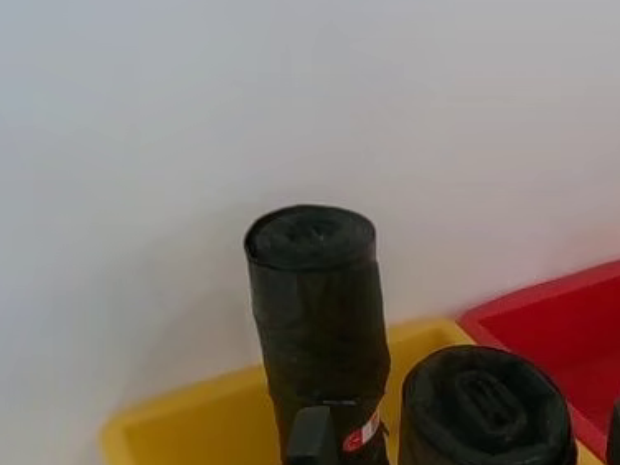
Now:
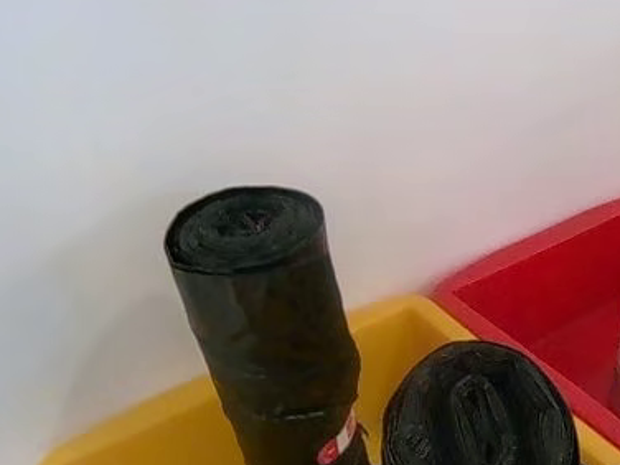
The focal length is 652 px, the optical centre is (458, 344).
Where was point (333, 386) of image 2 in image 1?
[366, 380]
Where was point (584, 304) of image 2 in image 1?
[598, 348]
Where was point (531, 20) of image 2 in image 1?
[571, 91]
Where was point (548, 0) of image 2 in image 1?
[587, 75]
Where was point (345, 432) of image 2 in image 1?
[370, 425]
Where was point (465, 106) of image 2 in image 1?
[506, 158]
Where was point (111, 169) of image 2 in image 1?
[203, 180]
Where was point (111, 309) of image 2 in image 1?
[184, 298]
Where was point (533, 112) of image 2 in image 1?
[566, 170]
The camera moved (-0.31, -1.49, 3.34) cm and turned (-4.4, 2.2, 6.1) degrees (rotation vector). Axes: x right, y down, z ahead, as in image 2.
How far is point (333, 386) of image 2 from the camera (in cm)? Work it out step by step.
In image 1: (366, 380)
Lens distortion: small
Corrected for the turn = (366, 380) rotated by (4.4, -2.2, -6.1) degrees = (342, 341)
Shift in y = 341 - 386 = -45 px
Pixels from centre = 341 - 344 = -3 px
Depth = (focal length · move down - pixels from centre · move ahead) / shift = (652 · (-1.49) - (-3) · 3.34) / (-45) = (-971.48 - (-10.02)) / (-45) = -961.46 / (-45) = 21.4 cm
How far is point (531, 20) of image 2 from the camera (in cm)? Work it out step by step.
In image 1: (571, 91)
Lens distortion: small
Corrected for the turn = (571, 91) rotated by (4.4, -2.2, -6.1) degrees = (518, 23)
Shift in x = 518 - 531 = -13 px
Pixels from centre = 518 - 458 = 60 px
Depth = (focal length · move right - pixels from centre · move ahead) / shift = (652 · (-0.31) - 60 · 3.34) / (-13) = (-202.12 - 200.4) / (-13) = -402.52 / (-13) = 31.0 cm
